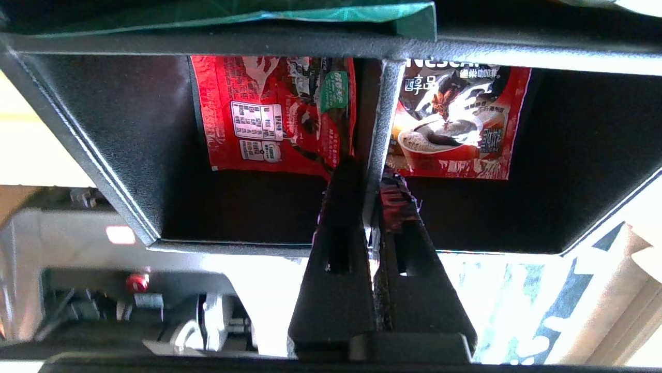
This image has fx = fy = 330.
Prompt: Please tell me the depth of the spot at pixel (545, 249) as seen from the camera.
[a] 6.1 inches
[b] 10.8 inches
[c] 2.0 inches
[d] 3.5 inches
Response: a

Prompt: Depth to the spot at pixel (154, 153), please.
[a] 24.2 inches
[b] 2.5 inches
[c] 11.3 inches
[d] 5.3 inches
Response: d

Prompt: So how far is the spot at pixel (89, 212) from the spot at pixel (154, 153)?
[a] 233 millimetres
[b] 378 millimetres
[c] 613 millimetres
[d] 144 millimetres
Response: b

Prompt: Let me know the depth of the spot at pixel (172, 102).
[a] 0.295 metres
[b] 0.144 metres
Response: b

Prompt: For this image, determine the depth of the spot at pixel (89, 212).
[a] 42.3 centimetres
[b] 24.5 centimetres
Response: a

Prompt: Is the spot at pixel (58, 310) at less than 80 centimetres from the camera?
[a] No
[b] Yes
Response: b

